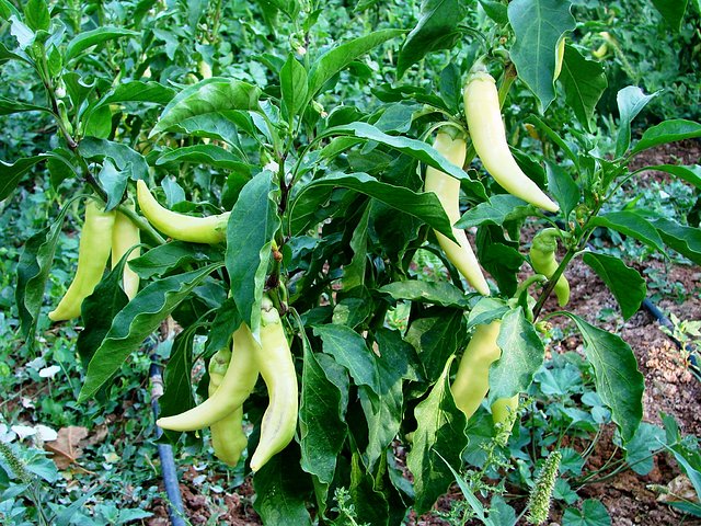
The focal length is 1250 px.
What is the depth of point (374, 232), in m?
1.12
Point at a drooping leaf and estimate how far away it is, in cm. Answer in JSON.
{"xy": [319, 422], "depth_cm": 103.6}
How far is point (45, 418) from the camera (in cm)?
162.9
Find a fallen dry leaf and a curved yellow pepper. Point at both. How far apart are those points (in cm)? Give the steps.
Fallen dry leaf: pixel (67, 445), depth ≈ 156.3 cm
Curved yellow pepper: pixel (452, 213), depth ≈ 107.4 cm
Gap across the image ≈ 52.0 cm
Depth gap = 156.3 − 107.4 = 48.9 cm
Straight-line distance = √(gap across the image² + depth gap²) = √(52.0² + 48.9²) = 71.4 cm
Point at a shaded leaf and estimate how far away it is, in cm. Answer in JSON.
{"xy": [138, 324], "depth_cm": 96.7}
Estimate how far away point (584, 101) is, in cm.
110.8
